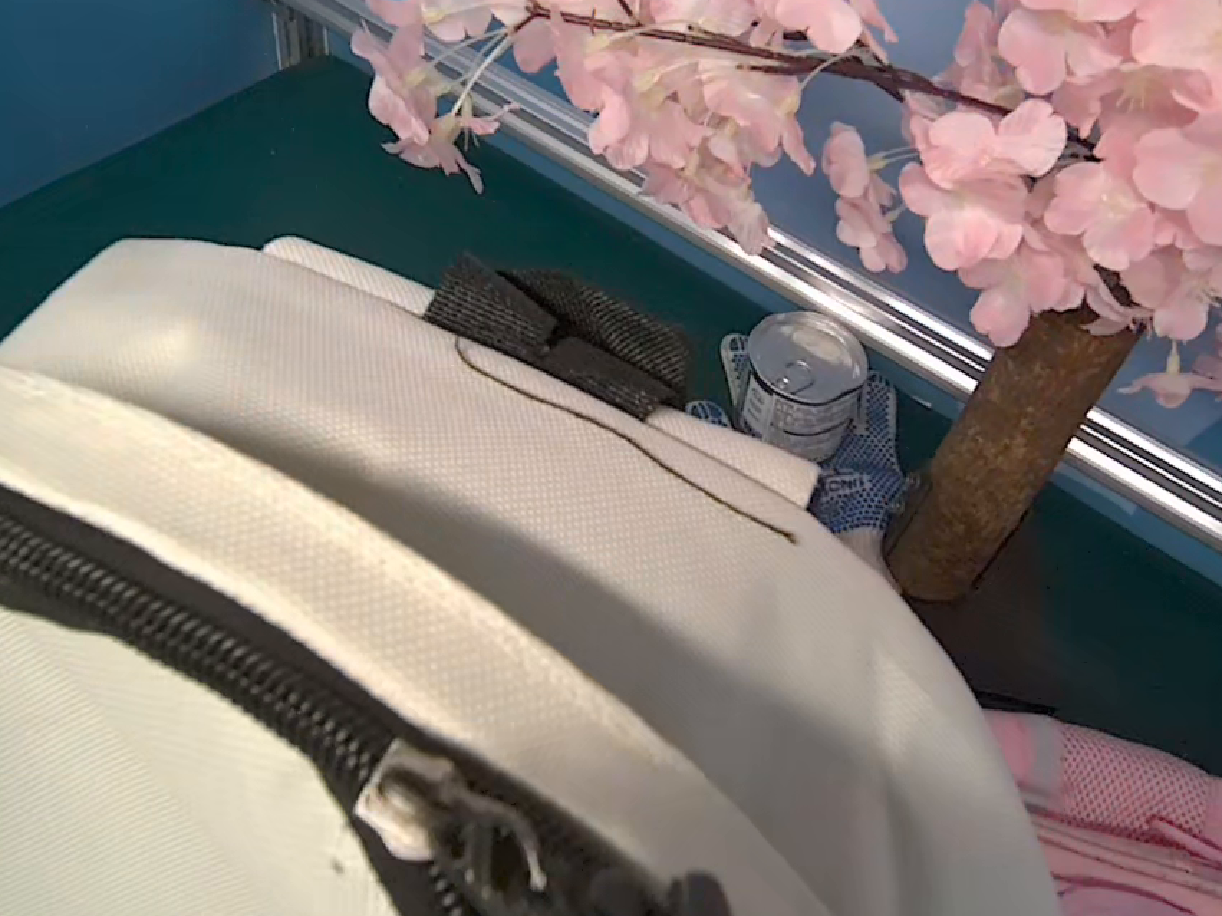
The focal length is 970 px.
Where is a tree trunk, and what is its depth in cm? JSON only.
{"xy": [1047, 378], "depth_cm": 46.0}
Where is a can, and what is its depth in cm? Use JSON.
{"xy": [799, 401], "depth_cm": 61.7}
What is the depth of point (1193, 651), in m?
0.607
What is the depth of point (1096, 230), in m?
0.324
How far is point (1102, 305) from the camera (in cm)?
33.8
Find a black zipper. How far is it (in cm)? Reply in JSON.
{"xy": [501, 903], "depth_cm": 8.8}
